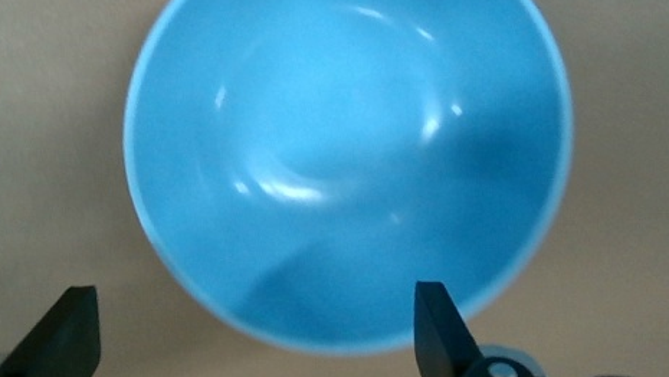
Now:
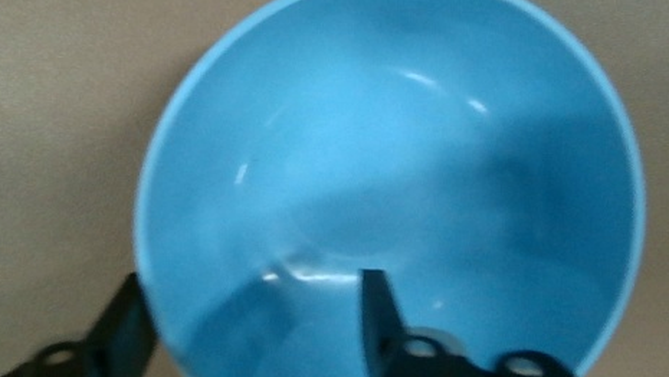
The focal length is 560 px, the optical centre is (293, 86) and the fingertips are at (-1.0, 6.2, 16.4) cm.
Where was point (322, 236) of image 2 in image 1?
[298, 164]
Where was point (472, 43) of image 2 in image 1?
out of view
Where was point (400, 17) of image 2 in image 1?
out of view
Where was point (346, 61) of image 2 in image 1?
out of view
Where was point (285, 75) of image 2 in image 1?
[261, 12]
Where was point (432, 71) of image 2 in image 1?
[397, 13]
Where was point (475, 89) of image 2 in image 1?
[437, 36]
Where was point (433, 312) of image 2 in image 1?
[392, 226]
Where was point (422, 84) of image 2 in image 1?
[387, 25]
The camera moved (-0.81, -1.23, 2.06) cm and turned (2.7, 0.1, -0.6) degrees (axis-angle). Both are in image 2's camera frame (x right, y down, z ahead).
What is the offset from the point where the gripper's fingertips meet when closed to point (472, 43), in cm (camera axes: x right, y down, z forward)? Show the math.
Match in image 1: out of view, so can't triangulate
Estimated depth ≈ 16.2 cm
Right of the camera = (x − centre x) × depth ÷ focal length = (472 − 293) × 16.2 ÷ 560 = 5.2 cm
Down from the camera = (y − centre y) × depth ÷ focal length = (43 − 86) × 16.2 ÷ 560 = -1.2 cm
From the fingertips = (right, down, depth) − fingertips = (5.2, -1.2, 16.2) − (-1.0, 6.2, 16.4) = (6.2, -7.4, -0.2) cm
Between the fingers? no
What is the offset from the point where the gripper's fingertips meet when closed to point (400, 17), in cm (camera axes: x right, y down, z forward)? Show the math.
Match in image 1: out of view, so can't triangulate
Estimated depth ≈ 16.3 cm
Right of the camera = (x − centre x) × depth ÷ focal length = (400 − 293) × 16.3 ÷ 560 = 3.1 cm
Down from the camera = (y − centre y) × depth ÷ focal length = (17 − 86) × 16.3 ÷ 560 = -2.0 cm
From the fingertips = (right, down, depth) − fingertips = (3.1, -2.0, 16.3) − (-1.0, 6.2, 16.4) = (4.1, -8.2, -0.1) cm
Between the fingers? no
